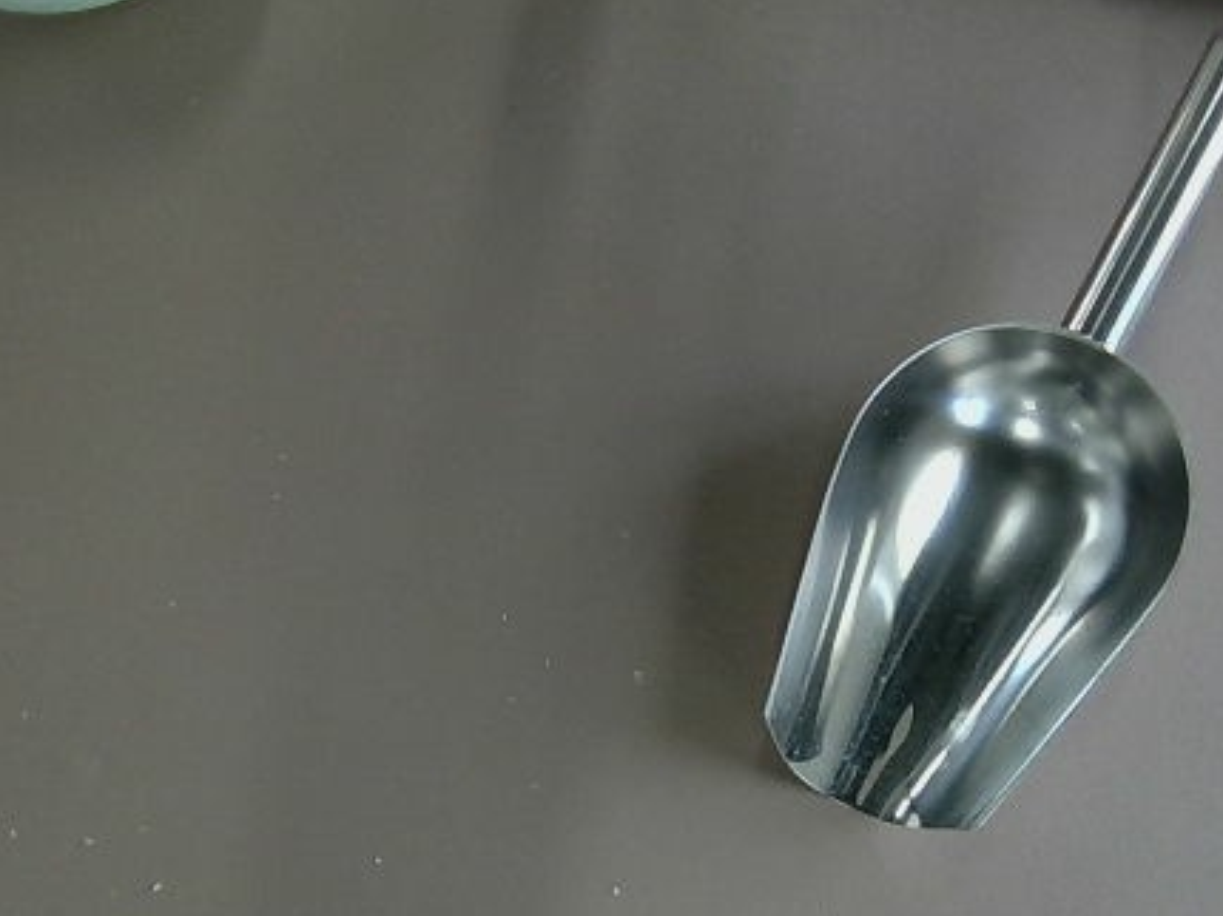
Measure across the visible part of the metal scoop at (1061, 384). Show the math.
Actual span: about 23.4 cm
Edge pixels: (873, 816), (1211, 41)
Apparent span = sqrt((1211 - 873)^2 + (816 - 41)^2) = 845 px
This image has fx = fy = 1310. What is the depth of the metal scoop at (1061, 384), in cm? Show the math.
Distance = focal length * actual span / apparent span = 1310 * 23.4 / 845 = 36.3 cm
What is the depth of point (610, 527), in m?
0.397
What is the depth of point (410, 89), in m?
0.408
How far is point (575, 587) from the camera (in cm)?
39.5
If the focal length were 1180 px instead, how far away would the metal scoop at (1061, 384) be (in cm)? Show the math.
Distance = focal length * actual span / apparent span = 1180 * 23.4 / 845 = 32.7 cm
